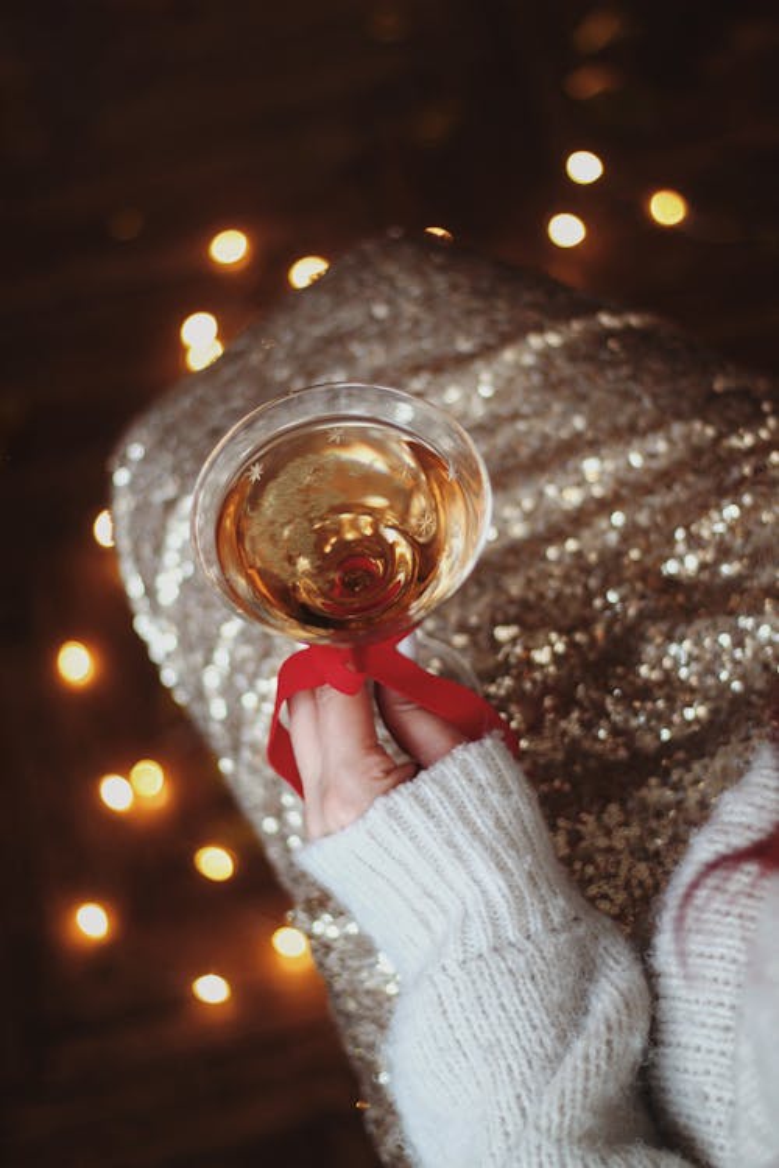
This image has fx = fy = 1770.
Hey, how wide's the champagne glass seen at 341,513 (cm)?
10 centimetres
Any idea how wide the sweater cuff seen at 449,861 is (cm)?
Roughly 8 centimetres.
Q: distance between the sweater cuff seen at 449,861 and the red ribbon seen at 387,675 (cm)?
Around 7 centimetres, point to point.
